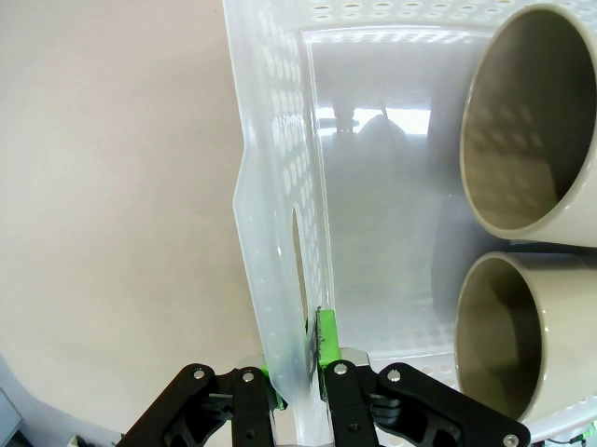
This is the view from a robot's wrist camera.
Which is closer: the surface at (551, 297), the surface at (96, 95)?
(A) the surface at (96, 95)
(B) the surface at (551, 297)
B
Which is closer: the surface at (241, 277), the surface at (409, 390)?
(A) the surface at (409, 390)
(B) the surface at (241, 277)
A
distance from camera to the surface at (218, 175)?
(A) 0.169 m
(B) 0.326 m
(C) 0.046 m
(D) 0.088 m
A
Guess how far the surface at (418, 238) is from the lens.
(A) 0.094 m
(B) 0.305 m
(C) 0.169 m
(D) 0.550 m
C
Camera-to-surface at (76, 139) range?
(A) 0.293 m
(B) 0.506 m
(C) 0.875 m
(D) 0.169 m
D
Could you tell me how far apart the surface at (76, 139) and the surface at (241, 277) really are?
(A) 0.133 m
(B) 0.241 m
(C) 0.440 m
A
